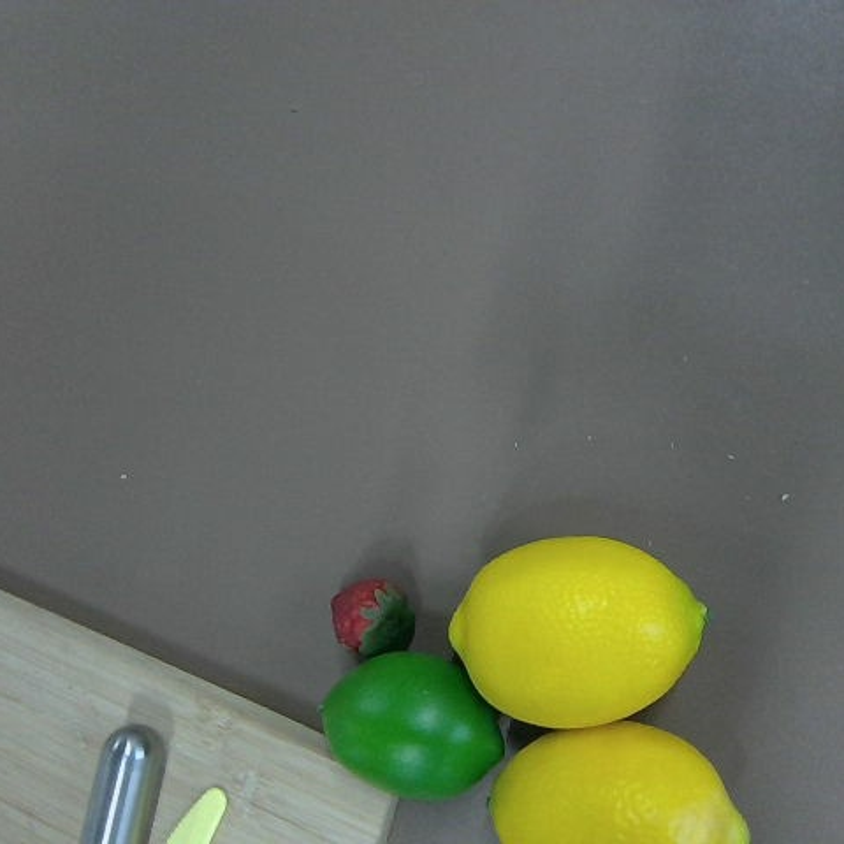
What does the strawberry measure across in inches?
1.2 in
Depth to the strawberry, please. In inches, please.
12.8 in
